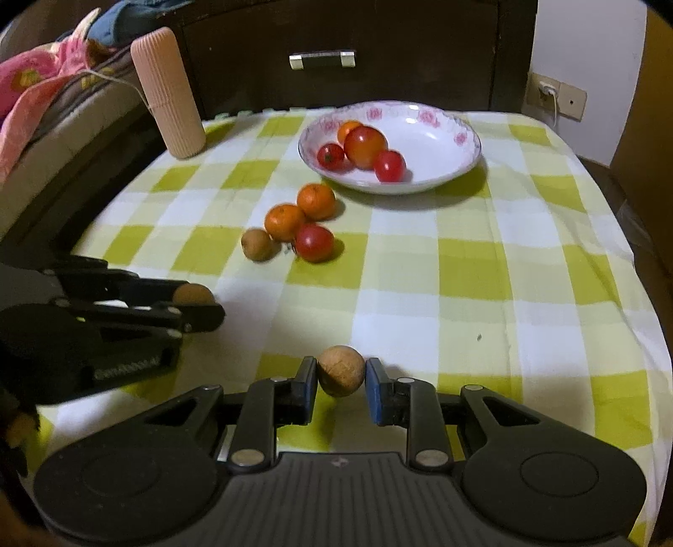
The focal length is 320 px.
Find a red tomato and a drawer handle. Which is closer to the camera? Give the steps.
Red tomato: at (314, 242), depth ~ 22.9 cm
Drawer handle: at (316, 59), depth ~ 33.2 cm
Comparison: 22.9 < 33.2
Closer: red tomato
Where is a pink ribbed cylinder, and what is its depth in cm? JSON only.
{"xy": [155, 54], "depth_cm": 23.5}
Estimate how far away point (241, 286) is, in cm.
23.5
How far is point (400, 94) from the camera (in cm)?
36.4
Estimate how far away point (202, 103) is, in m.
0.429
